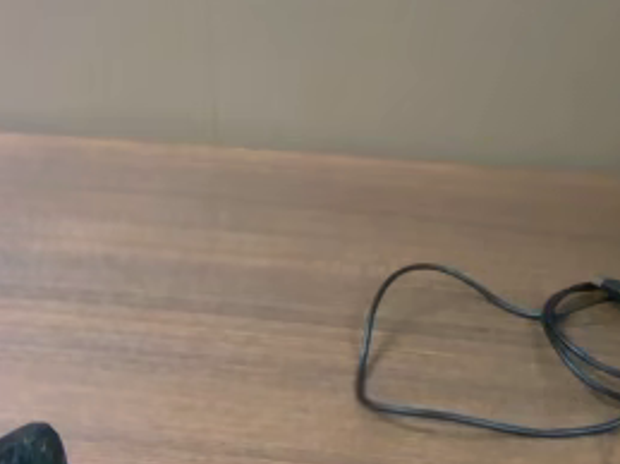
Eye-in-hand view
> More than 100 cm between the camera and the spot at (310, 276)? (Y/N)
N
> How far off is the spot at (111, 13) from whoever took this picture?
about 65 cm
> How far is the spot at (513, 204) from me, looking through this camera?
about 55 cm
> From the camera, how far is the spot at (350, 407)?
about 38 cm
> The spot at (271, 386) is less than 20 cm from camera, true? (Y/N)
N
